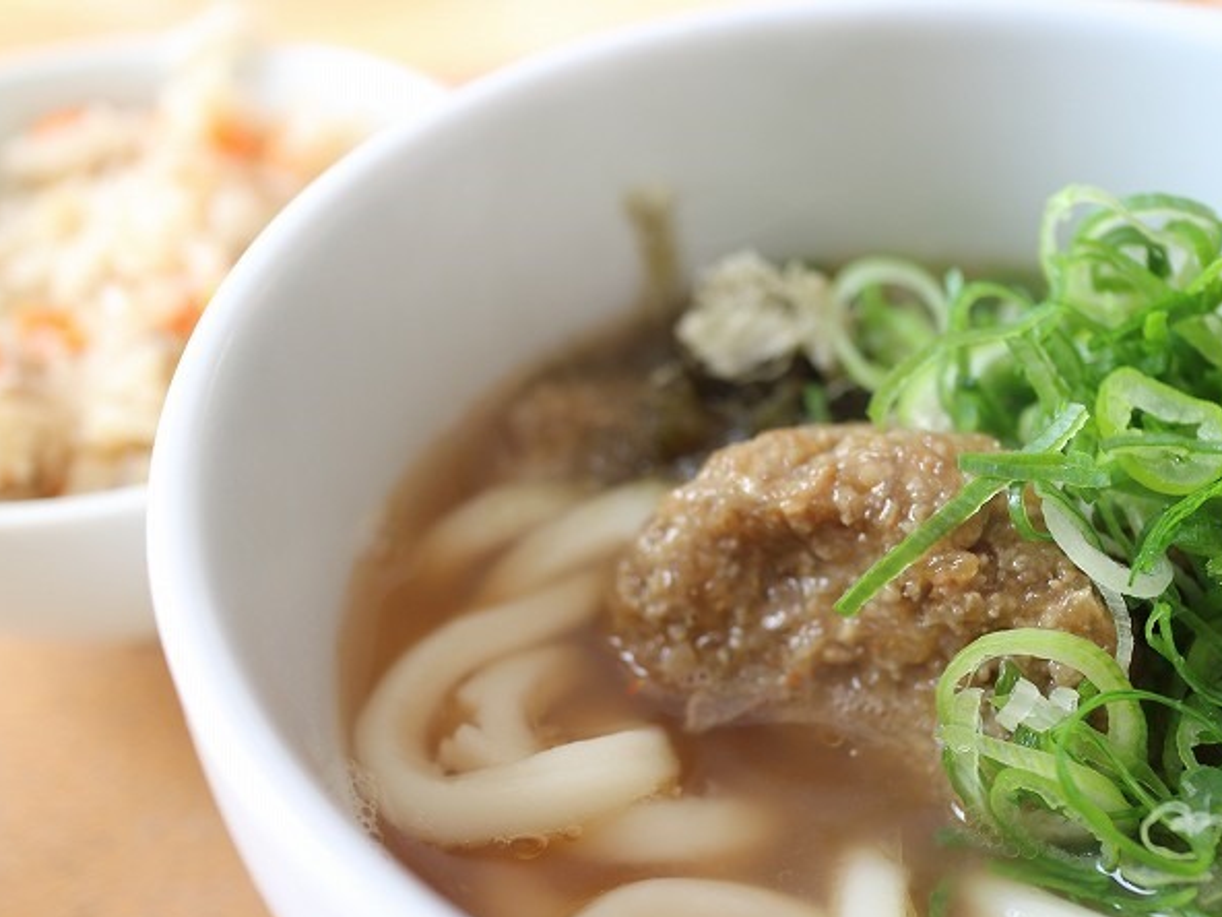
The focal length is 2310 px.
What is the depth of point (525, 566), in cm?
25.2
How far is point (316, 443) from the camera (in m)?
0.227
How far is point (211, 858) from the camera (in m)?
0.250
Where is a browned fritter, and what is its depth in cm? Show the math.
Pixel: (793, 568)
Edges: (612, 602), (1074, 568)
Size in the image = √((1074 − 612)² + (602 − 568)²) = 463 px
Actual size ≈ 4.6 cm
Depth = focal length × actual size ÷ size in the image = 2310 × 4.6 ÷ 463 = 23.0 cm
